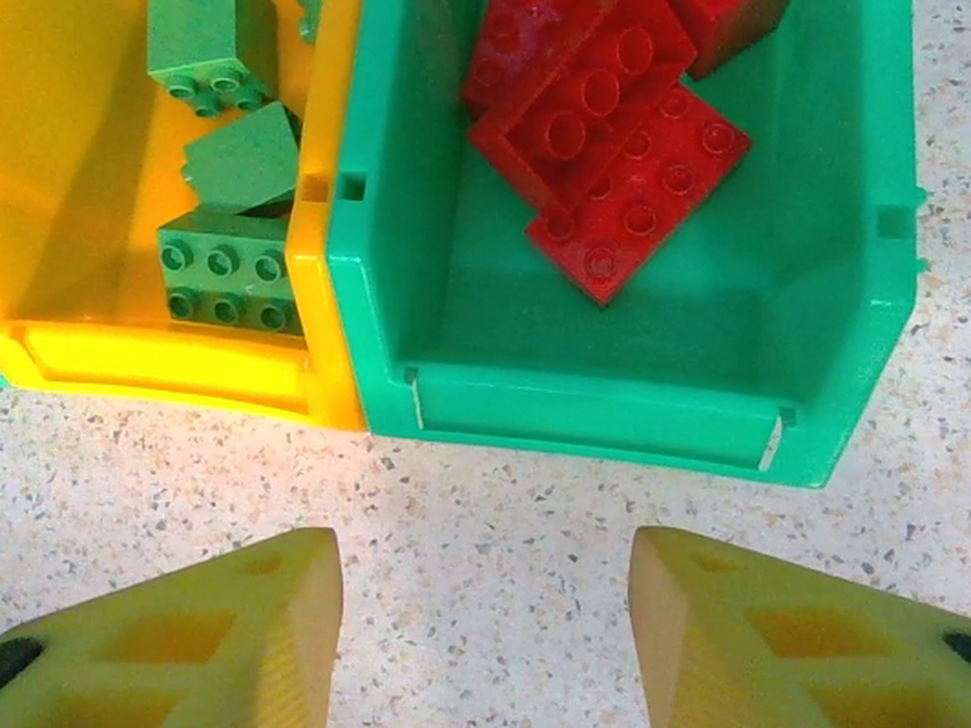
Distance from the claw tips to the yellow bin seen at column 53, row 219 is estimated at 198 mm.
